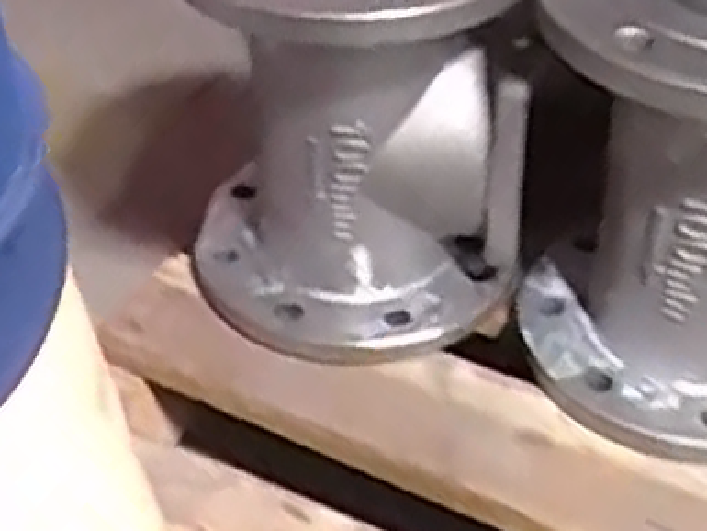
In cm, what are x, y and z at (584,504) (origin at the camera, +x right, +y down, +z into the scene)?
(12.4, 12.9, 71.0)

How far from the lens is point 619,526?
2.312ft

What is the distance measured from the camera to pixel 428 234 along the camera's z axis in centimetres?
79.9

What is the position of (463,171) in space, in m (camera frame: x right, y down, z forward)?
(0.065, -0.055, 0.772)

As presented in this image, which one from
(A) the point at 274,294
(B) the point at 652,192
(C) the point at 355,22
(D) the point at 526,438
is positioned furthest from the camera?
(A) the point at 274,294

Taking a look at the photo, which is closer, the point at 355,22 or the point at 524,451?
the point at 355,22

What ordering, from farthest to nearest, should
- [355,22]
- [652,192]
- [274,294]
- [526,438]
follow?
[274,294] > [526,438] > [652,192] > [355,22]

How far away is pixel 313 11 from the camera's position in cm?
63.3

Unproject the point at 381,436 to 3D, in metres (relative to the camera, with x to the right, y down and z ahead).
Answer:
(0.016, 0.098, 0.748)

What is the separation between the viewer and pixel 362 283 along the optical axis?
2.662ft

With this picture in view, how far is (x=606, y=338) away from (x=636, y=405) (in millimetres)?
65

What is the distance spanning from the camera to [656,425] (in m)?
0.73

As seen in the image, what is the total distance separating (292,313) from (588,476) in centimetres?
20.3

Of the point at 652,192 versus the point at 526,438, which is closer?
the point at 652,192

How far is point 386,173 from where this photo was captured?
2.525 feet

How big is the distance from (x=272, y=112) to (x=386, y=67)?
0.08 metres

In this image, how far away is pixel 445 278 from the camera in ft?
2.68

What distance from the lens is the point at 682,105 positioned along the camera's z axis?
592 mm

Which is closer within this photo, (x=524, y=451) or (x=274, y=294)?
(x=524, y=451)

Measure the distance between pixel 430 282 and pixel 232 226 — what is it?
0.14 meters

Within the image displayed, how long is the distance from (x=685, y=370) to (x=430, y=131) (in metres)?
0.20

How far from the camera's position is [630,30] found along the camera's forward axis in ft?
1.97

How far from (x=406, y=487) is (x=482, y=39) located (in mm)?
254
